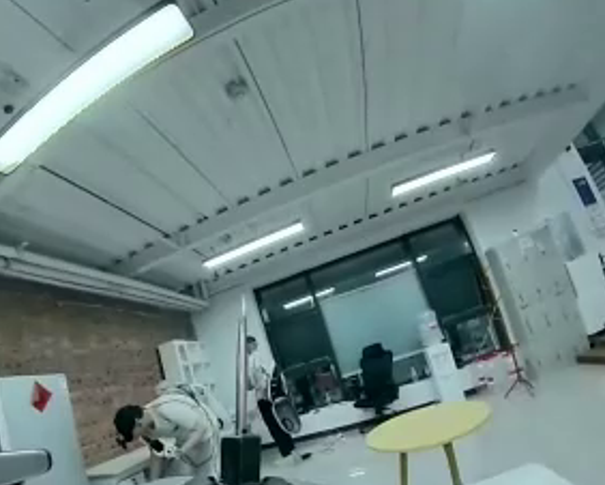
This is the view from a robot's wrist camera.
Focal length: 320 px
The camera's distance to the point at (288, 41) comes out to 197 cm.
The point at (213, 280) is at a depth of 504 cm.
Measured in 3D, the distance from the point at (187, 101) to the point at (288, 41) is 74 cm.
